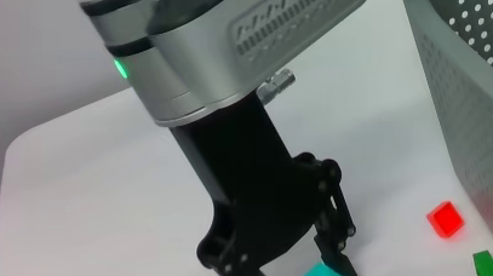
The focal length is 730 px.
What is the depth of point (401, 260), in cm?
44.4
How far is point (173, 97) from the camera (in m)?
0.33
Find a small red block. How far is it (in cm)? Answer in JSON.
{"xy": [443, 218], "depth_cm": 45.0}
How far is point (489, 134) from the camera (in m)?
0.34
